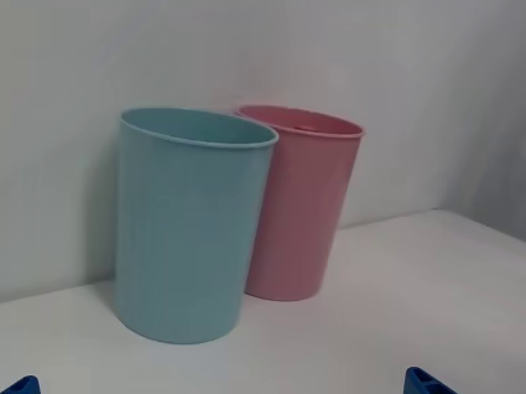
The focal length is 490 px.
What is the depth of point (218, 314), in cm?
52.2
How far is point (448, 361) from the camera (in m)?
0.543
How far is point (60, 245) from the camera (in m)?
0.565
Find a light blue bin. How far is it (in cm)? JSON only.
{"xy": [188, 203], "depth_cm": 45.2}
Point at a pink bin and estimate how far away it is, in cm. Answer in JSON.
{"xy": [312, 165], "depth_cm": 55.0}
